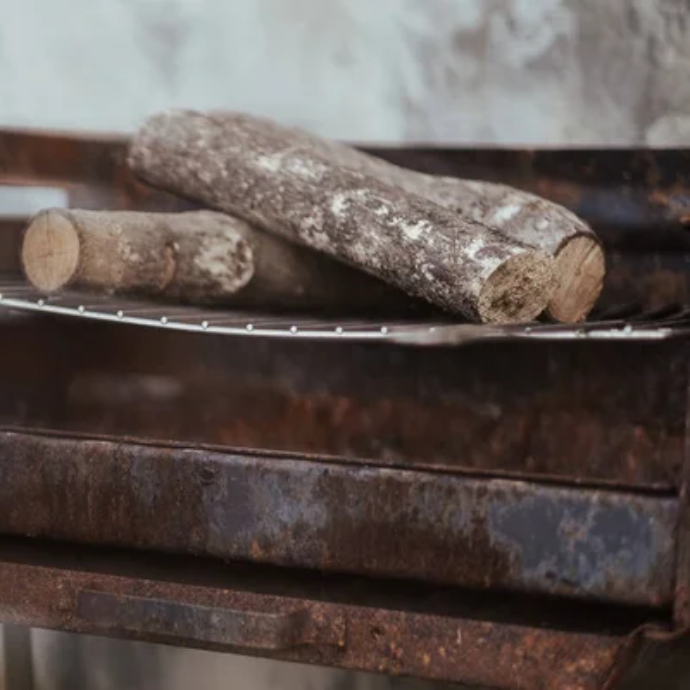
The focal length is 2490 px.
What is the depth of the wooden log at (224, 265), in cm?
162.4
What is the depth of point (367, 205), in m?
1.575
